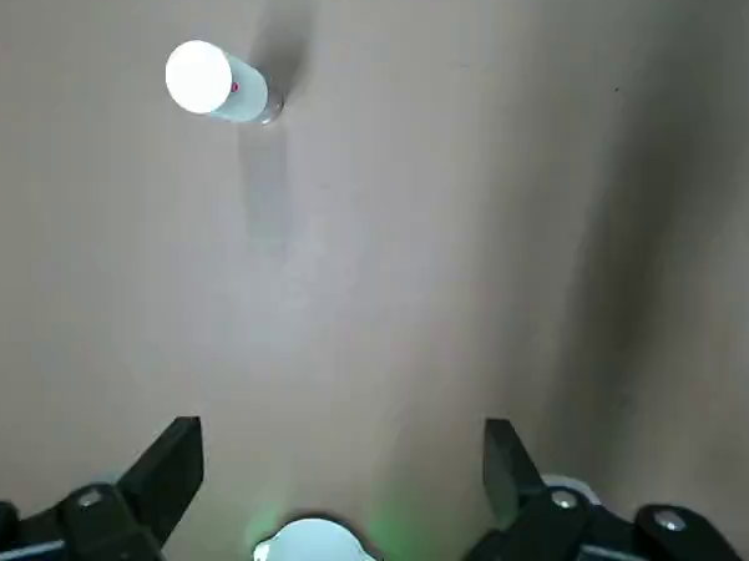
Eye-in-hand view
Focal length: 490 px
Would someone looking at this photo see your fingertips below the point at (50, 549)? No
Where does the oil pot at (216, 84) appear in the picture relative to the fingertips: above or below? Above
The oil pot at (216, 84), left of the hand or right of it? Left
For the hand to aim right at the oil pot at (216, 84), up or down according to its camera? Up
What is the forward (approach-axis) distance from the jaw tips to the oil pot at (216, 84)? 28.3 centimetres
